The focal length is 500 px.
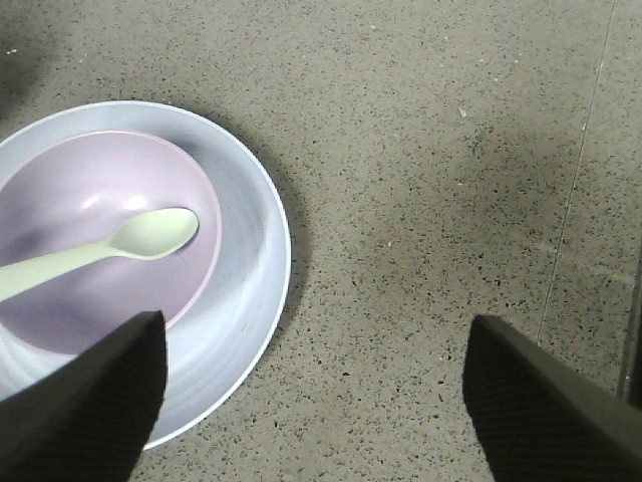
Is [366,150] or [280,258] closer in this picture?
[280,258]

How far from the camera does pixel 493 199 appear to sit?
36.1cm

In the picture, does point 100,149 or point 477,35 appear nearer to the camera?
point 100,149

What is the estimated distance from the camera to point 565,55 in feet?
1.34

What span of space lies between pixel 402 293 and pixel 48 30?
36.1 centimetres

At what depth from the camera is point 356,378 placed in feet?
1.03

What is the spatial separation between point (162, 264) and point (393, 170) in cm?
17.6

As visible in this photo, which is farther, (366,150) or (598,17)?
(598,17)

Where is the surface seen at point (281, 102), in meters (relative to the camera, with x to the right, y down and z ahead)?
(-0.031, -0.095, 0.390)

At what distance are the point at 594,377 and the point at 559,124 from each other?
187mm

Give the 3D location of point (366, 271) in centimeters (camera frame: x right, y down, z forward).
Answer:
(3.1, 3.2, 33.9)

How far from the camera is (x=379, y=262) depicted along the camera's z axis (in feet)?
1.12

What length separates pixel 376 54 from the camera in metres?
0.41

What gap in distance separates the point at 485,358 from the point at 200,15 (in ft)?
1.33

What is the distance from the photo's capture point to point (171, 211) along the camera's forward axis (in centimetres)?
32.5

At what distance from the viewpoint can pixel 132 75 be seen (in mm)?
399

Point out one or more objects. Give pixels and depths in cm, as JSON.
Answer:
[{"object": "plate", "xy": [250, 252], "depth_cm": 33.1}]

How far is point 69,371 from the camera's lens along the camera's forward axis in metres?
0.09
